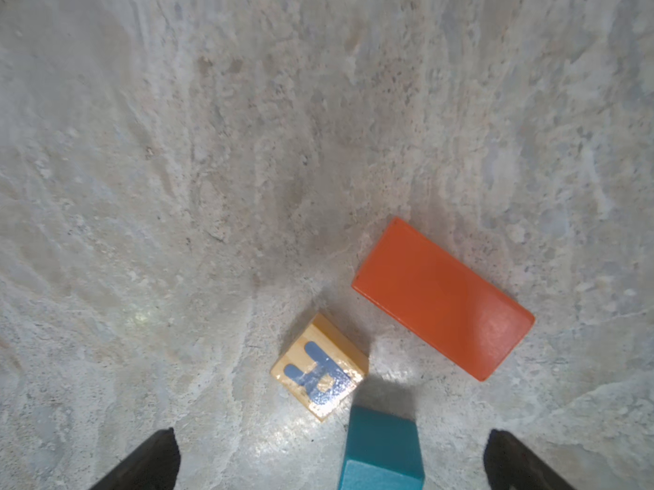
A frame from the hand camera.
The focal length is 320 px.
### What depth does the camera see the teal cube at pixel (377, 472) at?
11.0 cm

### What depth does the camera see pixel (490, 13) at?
11.5 cm

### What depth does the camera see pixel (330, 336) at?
12.6 cm

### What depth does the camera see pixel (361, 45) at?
12.3 cm

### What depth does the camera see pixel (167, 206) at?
14.3 cm

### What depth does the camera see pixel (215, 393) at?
15.1 cm

